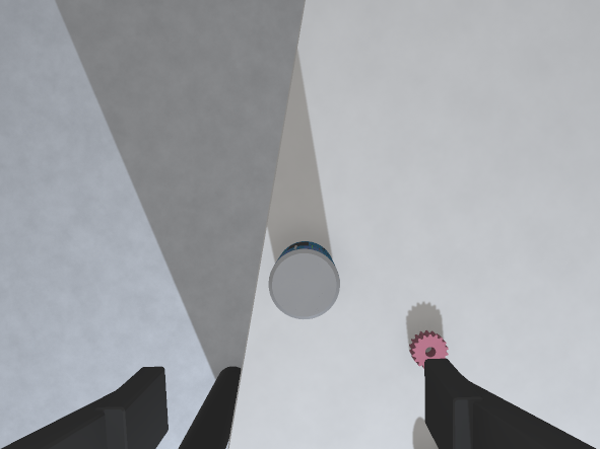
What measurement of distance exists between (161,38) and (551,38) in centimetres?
95.4

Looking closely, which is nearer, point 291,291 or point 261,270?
point 291,291

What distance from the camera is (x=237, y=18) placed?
110.0cm

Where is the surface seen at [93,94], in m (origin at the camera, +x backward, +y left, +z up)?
(-1.116, 0.556, 0.349)

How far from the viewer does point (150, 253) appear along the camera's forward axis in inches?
44.42

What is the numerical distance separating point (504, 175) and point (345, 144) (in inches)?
8.17

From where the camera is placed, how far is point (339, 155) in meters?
0.509

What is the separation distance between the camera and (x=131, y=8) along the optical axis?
3.628 ft

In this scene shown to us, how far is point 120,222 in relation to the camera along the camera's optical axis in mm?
1127

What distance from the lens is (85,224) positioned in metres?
1.130

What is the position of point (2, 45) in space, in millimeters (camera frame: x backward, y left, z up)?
(-1118, 792, 477)

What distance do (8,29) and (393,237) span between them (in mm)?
1205

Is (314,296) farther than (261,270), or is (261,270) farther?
(261,270)

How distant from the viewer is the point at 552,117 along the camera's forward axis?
500 mm

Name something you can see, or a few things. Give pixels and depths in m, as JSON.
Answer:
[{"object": "can", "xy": [304, 281], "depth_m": 0.405}, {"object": "gear", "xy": [426, 343], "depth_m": 0.497}]

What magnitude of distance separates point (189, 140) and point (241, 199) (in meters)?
0.212

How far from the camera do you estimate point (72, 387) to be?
3.765ft
